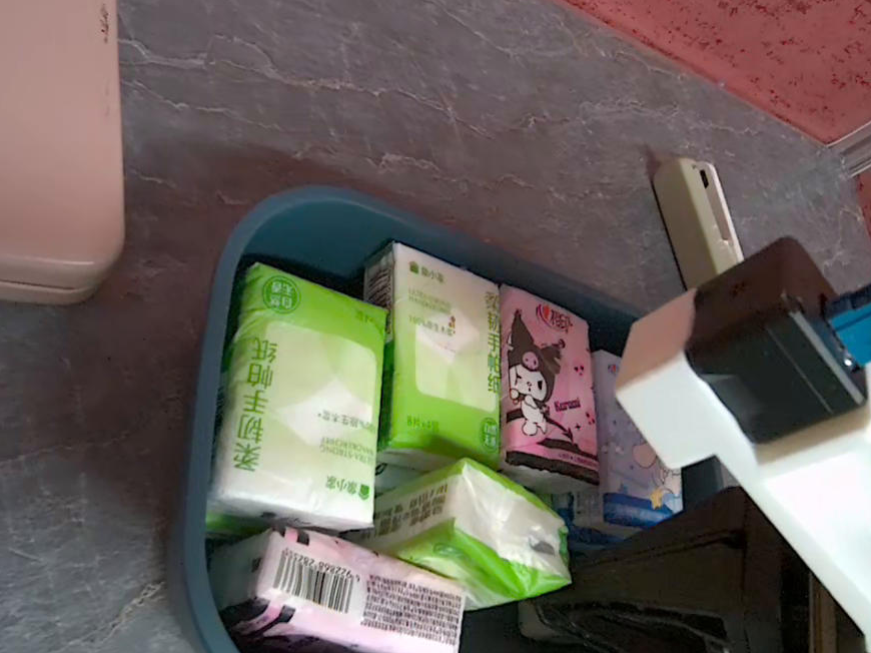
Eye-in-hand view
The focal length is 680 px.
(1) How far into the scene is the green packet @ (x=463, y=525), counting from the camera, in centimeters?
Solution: Roughly 21.2 cm.
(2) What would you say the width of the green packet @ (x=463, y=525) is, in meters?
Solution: Somewhere near 0.036 m.
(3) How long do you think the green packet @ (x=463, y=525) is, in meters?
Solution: 0.063 m, roughly.
